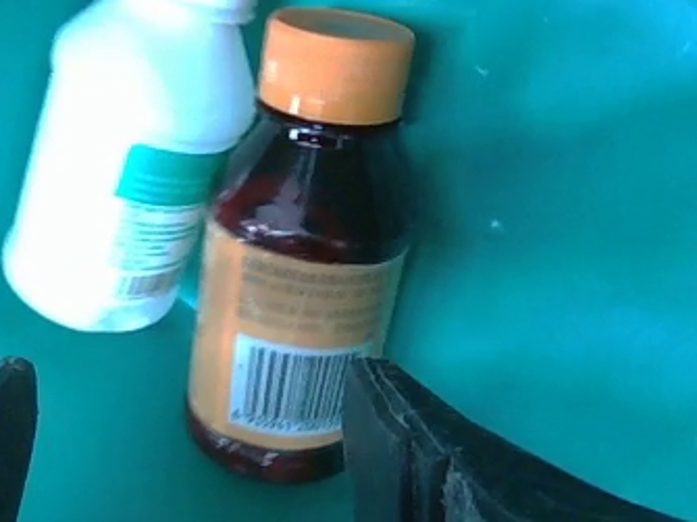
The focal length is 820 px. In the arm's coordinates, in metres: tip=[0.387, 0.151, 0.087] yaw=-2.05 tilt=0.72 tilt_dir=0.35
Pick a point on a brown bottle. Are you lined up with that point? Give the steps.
Brown bottle: pixel (298, 271)
Spot straight below the gripper: (255, 320)
Gap right in the picture ~ 0.008 m
Gap up in the picture ~ 0.012 m
Picture right, in the arm's axes = (cos(yaw), sin(yaw)) = (cos(-2.05), sin(-2.05)) = (-0.461, -0.887)
Picture up, in the arm's axes = (-sin(yaw), cos(yaw)) = (0.887, -0.461)
Move = gap right * picture right + gap up * picture up = 0.008 * (-0.461, -0.887) + 0.012 * (0.887, -0.461) = (0.007, -0.013) m
New position = tip + move = (0.387, 0.151) + (0.007, -0.013) = (0.394, 0.138) m
Distance to move = sqrt(0.007**2 + (-0.013)**2) = 0.015 m
Lined up (within 0.02 m)? 0.015 < 0.02, so yes
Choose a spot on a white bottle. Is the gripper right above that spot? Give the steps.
White bottle: pixel (138, 150)
Spot straight below the gripper: (255, 320)
Gap right in the picture ~ -0.030 m
Gap up in the picture ~ 0.031 m
Picture right, in the arm's axes = (cos(yaw), sin(yaw)) = (cos(-2.05), sin(-2.05)) = (-0.461, -0.887)
Picture up, in the arm's axes = (-sin(yaw), cos(yaw)) = (0.887, -0.461)
Move = gap right * picture right + gap up * picture up = -0.030 * (-0.461, -0.887) + 0.031 * (0.887, -0.461) = (0.041, 0.012) m
New position = tip + move = (0.387, 0.151) + (0.041, 0.012) = (0.428, 0.163) m
Distance to move = sqrt(0.041**2 + 0.012**2) = 0.043 m
Lined up (within 0.02 m)? 0.043 >= 0.02, so no
